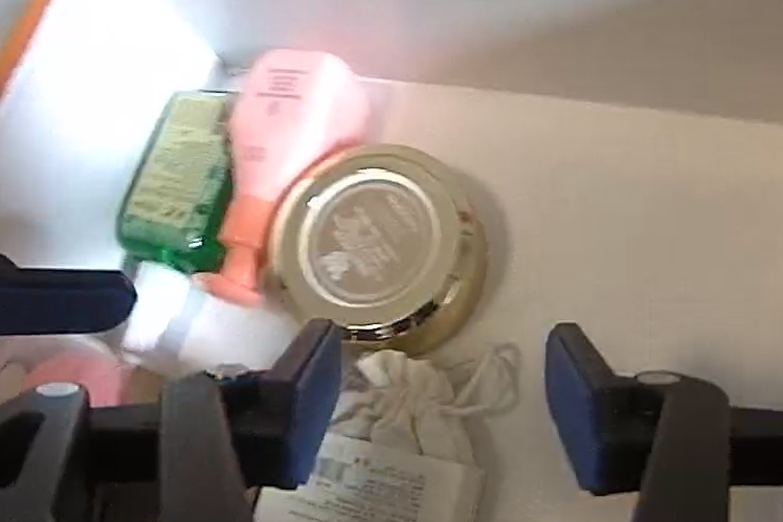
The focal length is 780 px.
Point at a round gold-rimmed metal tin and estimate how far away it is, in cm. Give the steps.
Location: (379, 246)
Endpoints: (284, 197), (482, 296)
Size in pixels = √((482 − 284)² + (296 − 197)²) = 221 px
Real size ≈ 8.4 cm
Distance from the camera = focal length × real size / size in pixels = 780 × 8.4 / 221 = 29.6 cm
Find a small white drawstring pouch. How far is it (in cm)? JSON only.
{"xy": [427, 390], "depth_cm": 24.8}
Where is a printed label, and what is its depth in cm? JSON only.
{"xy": [175, 181], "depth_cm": 32.4}
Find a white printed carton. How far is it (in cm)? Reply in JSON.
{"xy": [376, 495], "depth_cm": 23.3}
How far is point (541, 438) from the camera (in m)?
0.259
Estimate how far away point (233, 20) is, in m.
0.339
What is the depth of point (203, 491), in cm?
6.6
